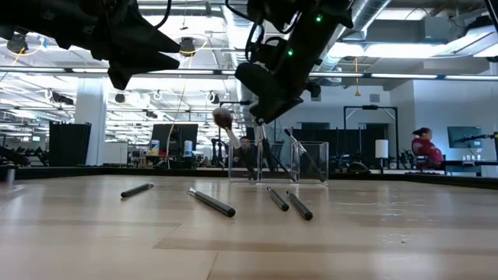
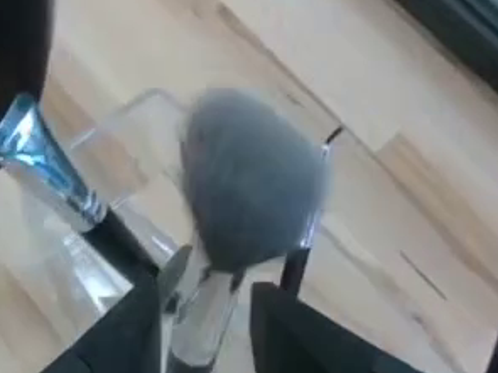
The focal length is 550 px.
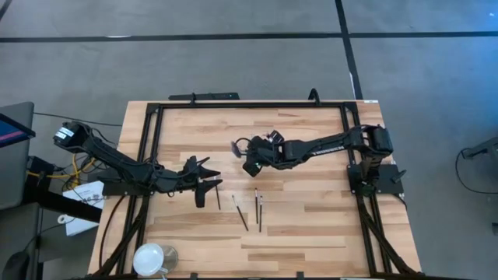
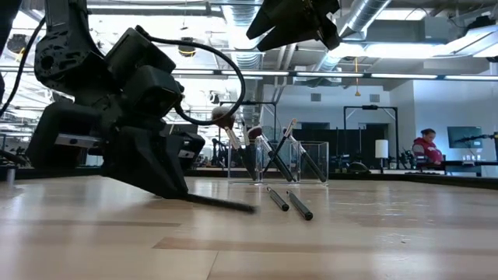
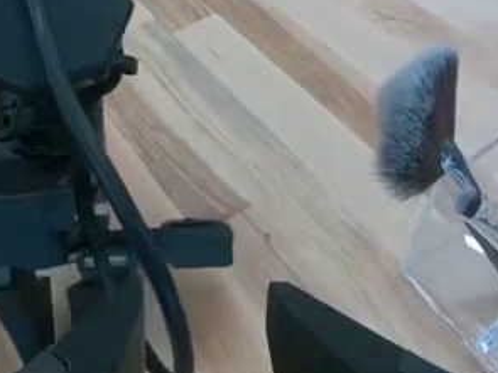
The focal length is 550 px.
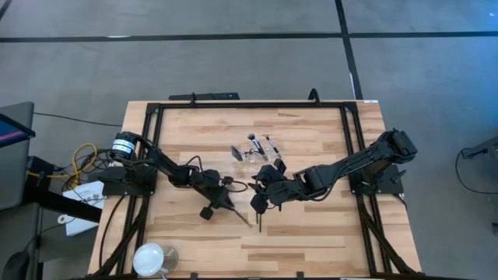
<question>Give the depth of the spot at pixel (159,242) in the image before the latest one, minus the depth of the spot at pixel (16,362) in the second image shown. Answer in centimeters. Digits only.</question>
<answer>7.0</answer>
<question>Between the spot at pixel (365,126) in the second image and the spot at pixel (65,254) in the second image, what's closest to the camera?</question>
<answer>spot at pixel (65,254) in the second image</answer>
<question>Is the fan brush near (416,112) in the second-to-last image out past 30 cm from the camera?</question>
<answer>No</answer>
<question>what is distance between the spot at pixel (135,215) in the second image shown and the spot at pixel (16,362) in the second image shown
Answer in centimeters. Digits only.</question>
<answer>7.6</answer>
